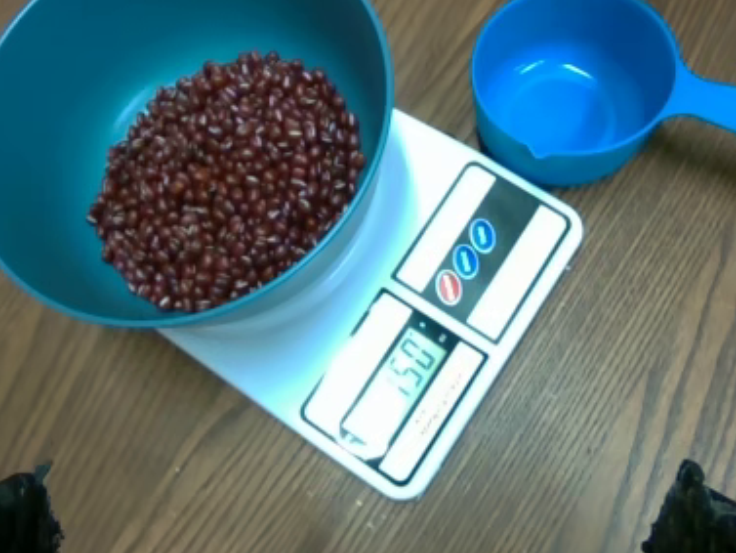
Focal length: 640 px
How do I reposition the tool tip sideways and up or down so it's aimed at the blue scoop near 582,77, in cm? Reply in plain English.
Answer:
The sideways and vertical offset from the gripper's axis to the blue scoop near 582,77 is 10.8 cm right and 2.8 cm up.
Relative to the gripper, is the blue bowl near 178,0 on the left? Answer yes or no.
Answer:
Yes.
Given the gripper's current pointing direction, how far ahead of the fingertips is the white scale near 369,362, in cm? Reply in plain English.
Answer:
Along the tool axis, the white scale near 369,362 sits beyond the tool tip by 16.4 cm.
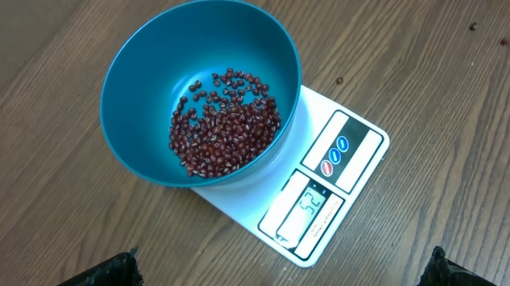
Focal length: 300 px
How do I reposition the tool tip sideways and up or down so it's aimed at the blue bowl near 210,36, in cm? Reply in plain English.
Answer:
The sideways and vertical offset from the gripper's axis to the blue bowl near 210,36 is 7.3 cm left and 5.9 cm up.
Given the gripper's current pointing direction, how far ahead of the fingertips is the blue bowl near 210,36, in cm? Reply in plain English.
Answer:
Along the tool axis, the blue bowl near 210,36 sits beyond the tool tip by 23.9 cm.
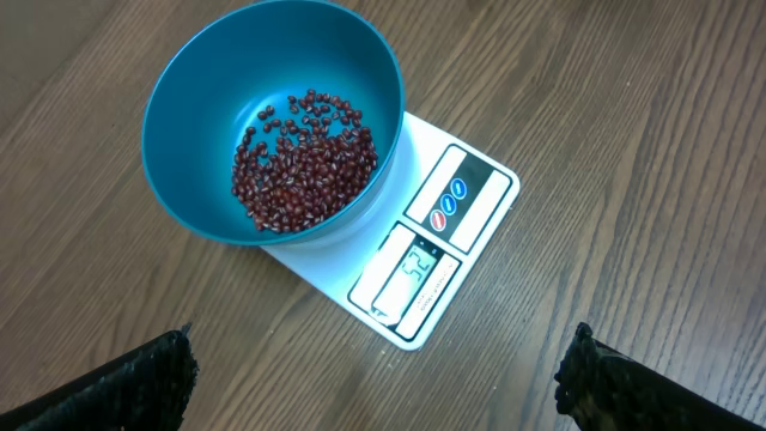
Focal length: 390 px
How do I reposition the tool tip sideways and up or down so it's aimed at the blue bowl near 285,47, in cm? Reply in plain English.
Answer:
The sideways and vertical offset from the gripper's axis to the blue bowl near 285,47 is 7.3 cm left and 5.9 cm up.
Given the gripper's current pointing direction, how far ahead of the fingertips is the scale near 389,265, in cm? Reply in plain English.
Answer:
Along the tool axis, the scale near 389,265 sits beyond the tool tip by 16.4 cm.
